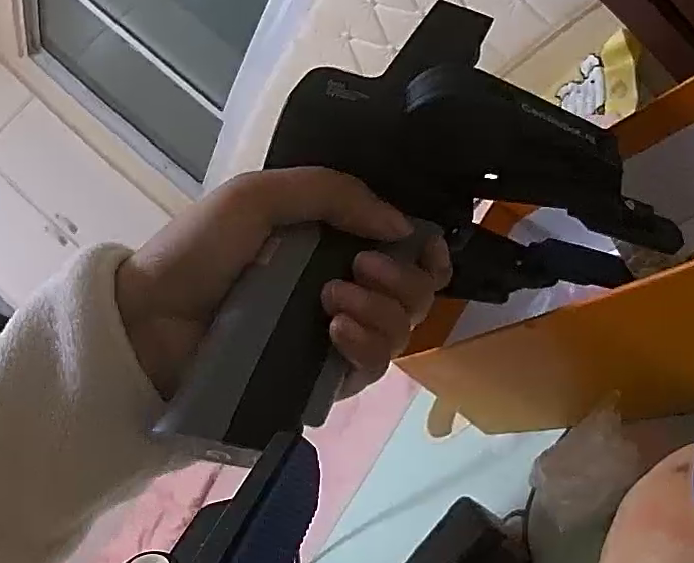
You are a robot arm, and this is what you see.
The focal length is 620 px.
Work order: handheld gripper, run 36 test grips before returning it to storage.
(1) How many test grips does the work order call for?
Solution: The work order calls for 36 test grips.
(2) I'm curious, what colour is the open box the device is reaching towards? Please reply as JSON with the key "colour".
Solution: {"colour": "orange"}
(3) Guess how far the point at <260, 401> is from the lens. A rough figure will do. Spell it out.
Solution: one hundred seventy-four millimetres
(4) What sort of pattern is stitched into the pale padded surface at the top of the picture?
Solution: Quilted diamond-like stitching
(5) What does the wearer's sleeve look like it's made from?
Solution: It looks like a soft, fleecy fabric.
